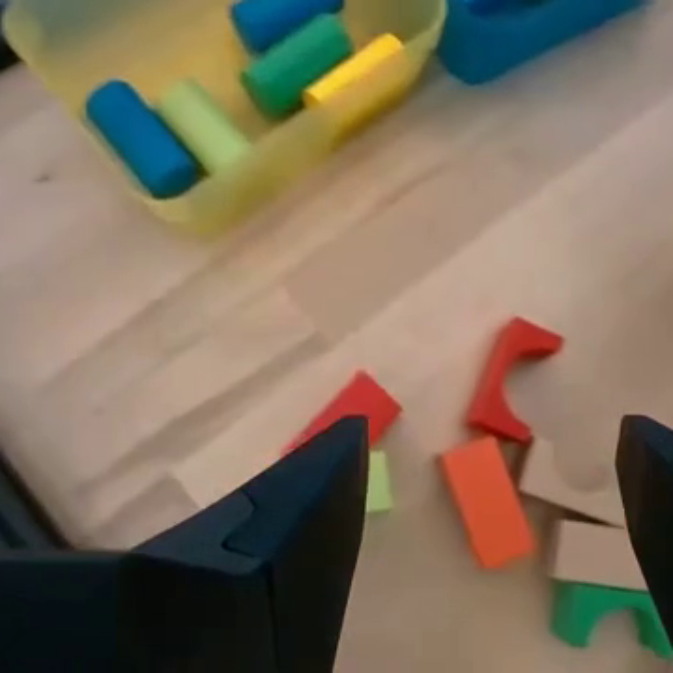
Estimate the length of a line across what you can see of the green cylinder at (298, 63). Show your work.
Actual span: about 2.6 cm
Endpoints: (282, 42), (313, 81)
Span in pixels = sqrt((313 - 282)^2 + (81 - 42)^2) = 50 px
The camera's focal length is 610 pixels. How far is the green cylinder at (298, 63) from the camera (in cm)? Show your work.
Distance = focal length * actual span / span in pixels = 610 * 2.6 / 50 = 31.7 cm
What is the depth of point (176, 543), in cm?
6.2
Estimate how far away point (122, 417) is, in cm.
31.7
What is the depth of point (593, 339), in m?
0.357
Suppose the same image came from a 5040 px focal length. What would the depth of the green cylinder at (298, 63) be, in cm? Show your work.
Distance = focal length * actual span / span in pixels = 5040 * 2.6 / 50 = 262.1 cm
